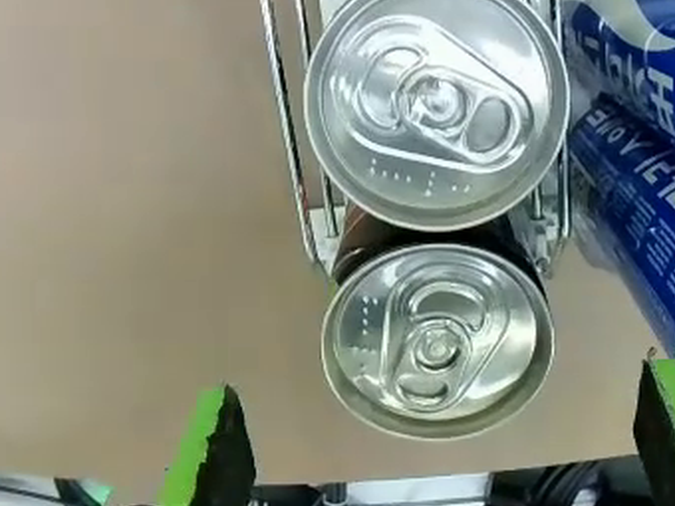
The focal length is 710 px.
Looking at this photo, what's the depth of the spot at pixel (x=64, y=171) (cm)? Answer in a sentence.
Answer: It's 28.5 centimetres away.
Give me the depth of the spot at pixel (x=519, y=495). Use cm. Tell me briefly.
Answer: Estimated at 49.7 centimetres.
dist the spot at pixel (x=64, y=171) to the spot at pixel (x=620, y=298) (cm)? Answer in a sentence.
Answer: It comes to 24.0 centimetres.
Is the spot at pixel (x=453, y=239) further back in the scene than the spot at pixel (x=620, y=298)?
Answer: No
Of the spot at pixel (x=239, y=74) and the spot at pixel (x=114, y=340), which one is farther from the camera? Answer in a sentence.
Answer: It's the spot at pixel (x=114, y=340).
